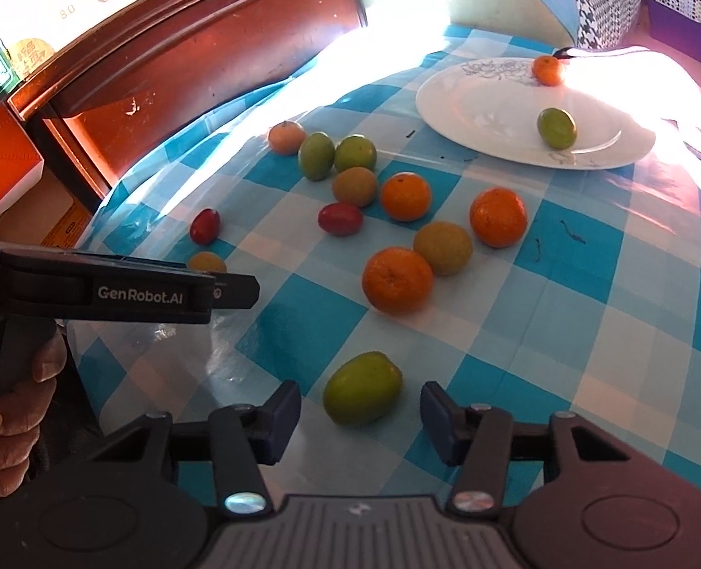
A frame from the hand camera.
<question>What's the camera's distance to the green fruit near (362,389), in centimetres? No need to be exact.</question>
<answer>15 cm</answer>
<question>If I drew a straight line from the spot at (224,0) to the green fruit near (362,389), how long would it be, in centimetres? No need to be exact.</question>
<answer>42 cm</answer>
<question>Which sits further from the lens, the spot at (670,397) or the spot at (99,105)?</question>
<answer>the spot at (99,105)</answer>
<question>Which is more close to camera, the spot at (259,82) or the spot at (379,169)?</question>
<answer>the spot at (379,169)</answer>
